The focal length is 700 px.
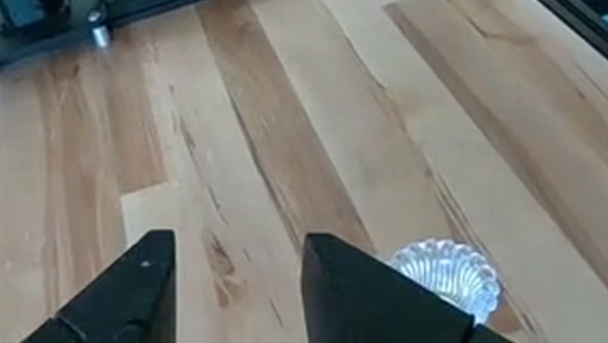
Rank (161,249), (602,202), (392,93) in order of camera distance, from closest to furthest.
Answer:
(161,249) < (602,202) < (392,93)

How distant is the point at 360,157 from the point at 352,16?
0.512ft

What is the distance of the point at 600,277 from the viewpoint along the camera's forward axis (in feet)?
1.169

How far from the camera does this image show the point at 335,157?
0.437 m

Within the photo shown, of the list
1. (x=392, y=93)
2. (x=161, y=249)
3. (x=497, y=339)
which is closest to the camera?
(x=497, y=339)

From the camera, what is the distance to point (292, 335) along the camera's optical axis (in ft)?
1.152

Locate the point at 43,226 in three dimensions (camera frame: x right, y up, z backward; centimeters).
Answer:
(-16.6, -3.5, -42.5)

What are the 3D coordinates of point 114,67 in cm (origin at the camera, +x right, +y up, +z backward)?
(-15.3, 8.4, -54.1)

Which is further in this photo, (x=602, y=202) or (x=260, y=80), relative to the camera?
(x=260, y=80)

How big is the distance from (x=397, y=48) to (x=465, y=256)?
0.271 meters

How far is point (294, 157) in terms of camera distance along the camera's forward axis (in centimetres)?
44.1

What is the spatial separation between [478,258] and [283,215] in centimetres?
16.4

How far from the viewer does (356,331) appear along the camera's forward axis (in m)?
0.085

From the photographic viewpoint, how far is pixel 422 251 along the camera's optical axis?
267mm

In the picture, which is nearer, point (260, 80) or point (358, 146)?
point (358, 146)

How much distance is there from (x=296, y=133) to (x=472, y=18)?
0.530 feet

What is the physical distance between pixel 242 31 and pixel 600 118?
261mm

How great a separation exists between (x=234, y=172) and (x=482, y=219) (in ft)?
0.484

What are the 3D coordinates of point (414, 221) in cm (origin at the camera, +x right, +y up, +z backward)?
(5.7, -2.7, -39.4)

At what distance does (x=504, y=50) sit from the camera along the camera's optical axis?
0.487m

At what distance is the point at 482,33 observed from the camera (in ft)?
1.654

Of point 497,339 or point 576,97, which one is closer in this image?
point 497,339

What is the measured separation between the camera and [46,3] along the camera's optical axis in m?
0.553
